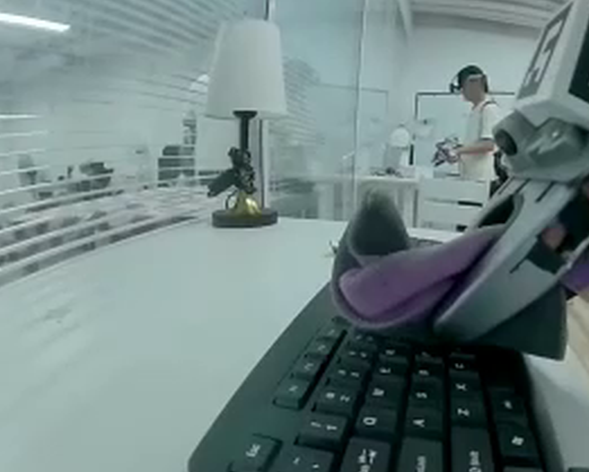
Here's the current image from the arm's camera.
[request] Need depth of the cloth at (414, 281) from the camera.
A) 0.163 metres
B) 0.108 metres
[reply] A
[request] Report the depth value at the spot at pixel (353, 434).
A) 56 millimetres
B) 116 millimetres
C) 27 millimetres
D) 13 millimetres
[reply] B
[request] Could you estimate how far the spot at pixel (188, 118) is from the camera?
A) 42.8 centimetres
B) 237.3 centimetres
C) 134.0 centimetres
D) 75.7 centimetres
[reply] D
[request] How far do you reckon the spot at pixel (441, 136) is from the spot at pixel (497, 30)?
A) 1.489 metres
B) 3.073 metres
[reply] A
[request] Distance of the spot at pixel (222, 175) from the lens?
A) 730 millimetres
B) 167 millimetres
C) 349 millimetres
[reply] A
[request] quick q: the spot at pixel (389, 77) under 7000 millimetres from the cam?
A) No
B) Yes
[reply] B
